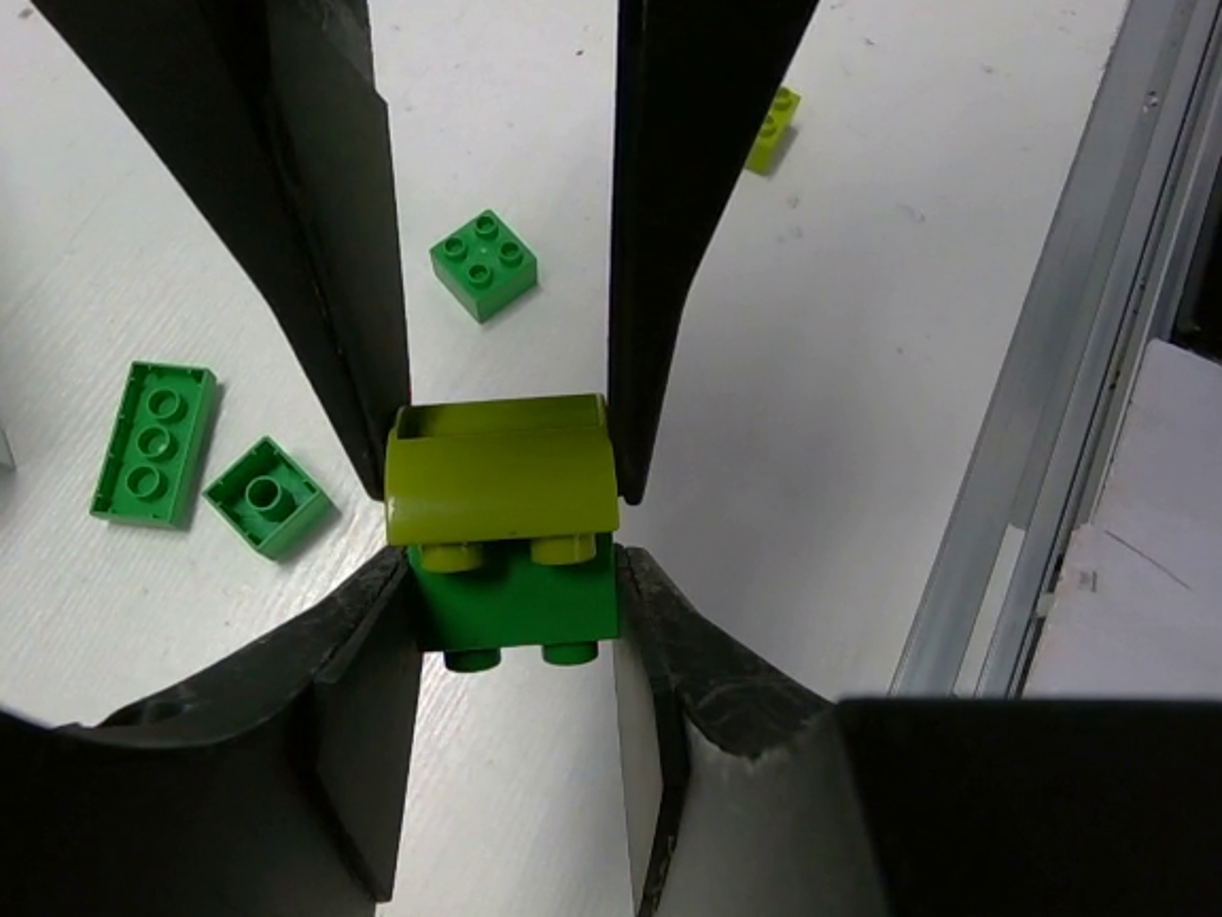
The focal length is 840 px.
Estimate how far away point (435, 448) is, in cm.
11.7
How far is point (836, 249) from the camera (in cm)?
35.8
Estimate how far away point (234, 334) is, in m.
0.346
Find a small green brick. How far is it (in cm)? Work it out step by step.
Position in the image: (484, 262)
Opposite edges: (460, 230), (512, 302)
Size in pixels = sqrt((512 - 460)**2 + (302 - 230)**2) = 89 px
Real size ~ 3.6 cm
Distance from the camera = focal length * real size / size in pixels = 840 * 3.6 / 89 = 34.0 cm
